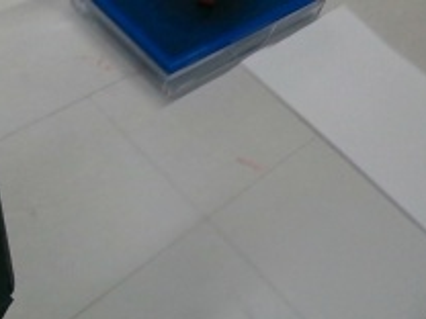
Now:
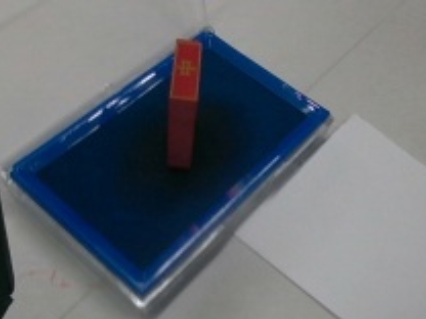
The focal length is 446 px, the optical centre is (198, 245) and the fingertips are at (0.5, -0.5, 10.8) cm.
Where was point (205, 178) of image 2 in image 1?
[223, 15]
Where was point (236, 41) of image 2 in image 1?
out of view
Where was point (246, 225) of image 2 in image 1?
[251, 59]
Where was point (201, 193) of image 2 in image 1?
[219, 24]
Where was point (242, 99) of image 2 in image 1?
out of view
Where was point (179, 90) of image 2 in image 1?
out of view
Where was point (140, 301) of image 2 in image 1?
[167, 76]
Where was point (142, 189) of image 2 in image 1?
[176, 11]
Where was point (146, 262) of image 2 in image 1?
[174, 53]
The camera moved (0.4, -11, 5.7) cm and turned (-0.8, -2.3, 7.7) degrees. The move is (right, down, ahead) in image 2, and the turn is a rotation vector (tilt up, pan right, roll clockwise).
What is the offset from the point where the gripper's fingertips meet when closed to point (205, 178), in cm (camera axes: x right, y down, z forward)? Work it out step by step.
Same point in image 1: (223, 15)
Lens distortion: small
Without the rotation = (223, 15) rotated by (0.8, 2.3, -7.7) degrees = (209, 4)
Disparity in y = 4 - 178 = -174 px
Pixels from centre = 4 - 245 = -241 px
Depth = (focal length × move down - pixels from centre × move ahead) / disparity = (446 × (-11) - (-241) × 5.7) / (-174) = (-4906 - (-1373.7)) / (-174) = -3532.3 / (-174) = 20.3 cm
Right of the camera = (x - centre x) × depth / focal length = (205 - 198) × 20.3 / 446 = 0.3 cm
Down from the camera = (y - centre y) × depth / focal length = (178 - 245) × 20.3 / 446 = -3.0 cm
Offset = (right, down, depth) - fingertips = (0.3, -3.0, 20.3) - (0.5, -0.5, 10.8) = (-0.2, -2.5, 9.5) cm
If I closed now, would that point be between the fingertips? no
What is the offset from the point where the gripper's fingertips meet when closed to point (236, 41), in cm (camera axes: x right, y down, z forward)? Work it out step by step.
Same point in image 1: out of view, so can't triangulate
Estimated depth ≈ 26.2 cm
Right of the camera = (x - centre x) × depth / focal length = (236 - 198) × 26.2 / 446 = 2.2 cm
Down from the camera = (y - centre y) × depth / focal length = (41 - 245) × 26.2 / 446 = -12.0 cm
Offset = (right, down, depth) - fingertips = (2.2, -12.0, 26.2) - (0.5, -0.5, 10.8) = (1.7, -11.5, 15.4) cm
If I closed now, would that point be between the fingertips? no
